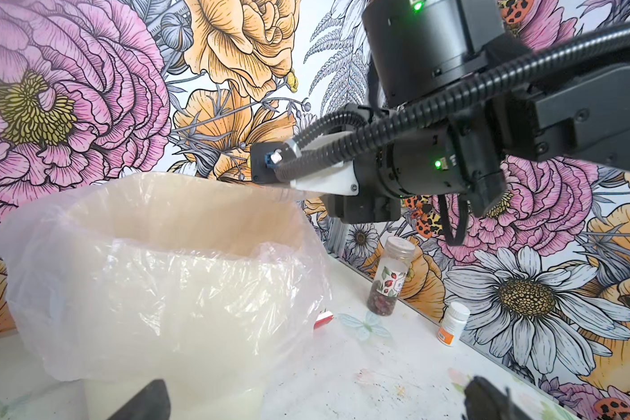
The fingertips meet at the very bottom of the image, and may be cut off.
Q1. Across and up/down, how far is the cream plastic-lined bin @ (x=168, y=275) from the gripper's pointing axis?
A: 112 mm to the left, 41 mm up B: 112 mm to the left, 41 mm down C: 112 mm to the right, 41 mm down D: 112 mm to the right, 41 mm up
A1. B

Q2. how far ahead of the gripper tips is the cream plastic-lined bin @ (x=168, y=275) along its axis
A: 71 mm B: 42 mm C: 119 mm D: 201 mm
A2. C

